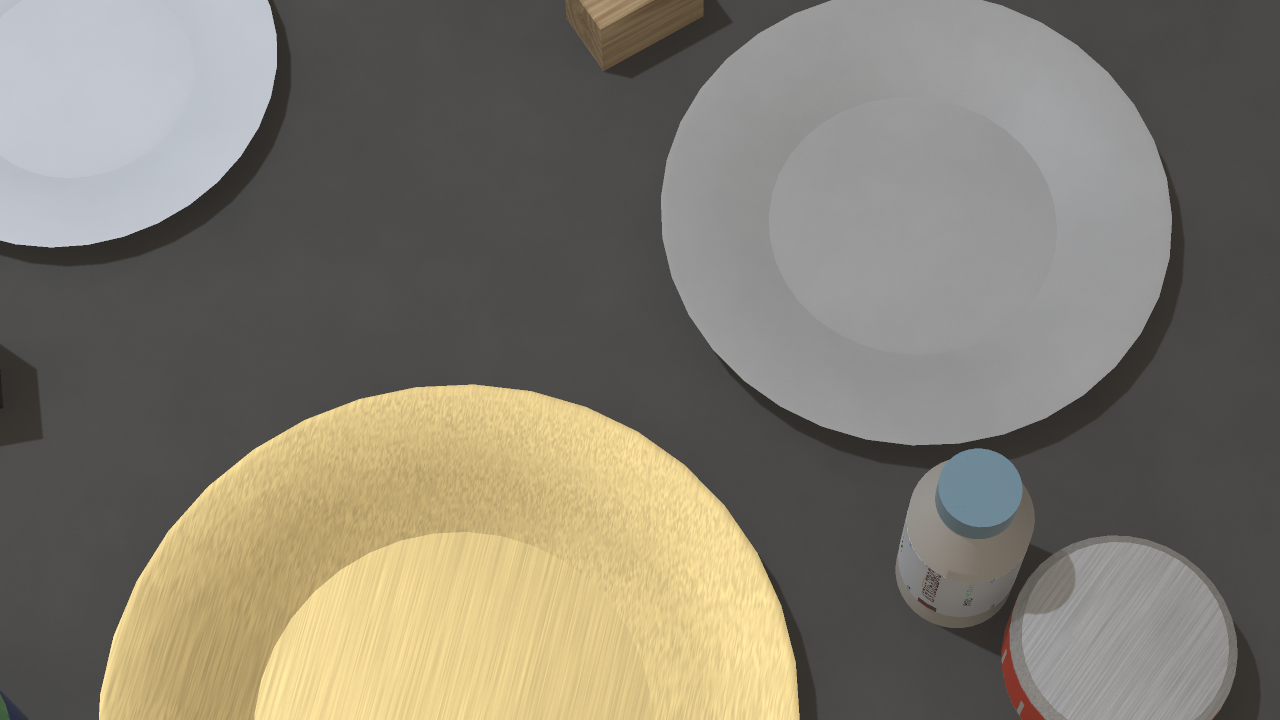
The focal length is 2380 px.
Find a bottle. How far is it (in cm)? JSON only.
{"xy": [964, 539], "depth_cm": 85.8}
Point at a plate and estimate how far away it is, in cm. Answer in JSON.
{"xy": [916, 218], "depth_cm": 99.5}
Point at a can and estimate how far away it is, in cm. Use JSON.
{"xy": [1119, 636], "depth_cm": 89.0}
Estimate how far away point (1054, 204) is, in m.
0.996
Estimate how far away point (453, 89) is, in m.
1.030
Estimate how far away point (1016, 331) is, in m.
0.972
